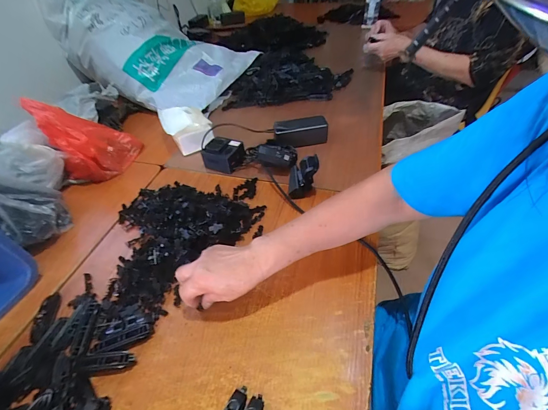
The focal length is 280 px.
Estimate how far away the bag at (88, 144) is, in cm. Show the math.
Endpoints: (19, 103), (142, 148)
Real size ≈ 30.4 cm
Size in the image = √((142 - 19)² + (148 - 103)²) = 131 px
Distance from the camera = focal length · real size / size in the image = 280 · 30.4 / 131 = 65.0 cm
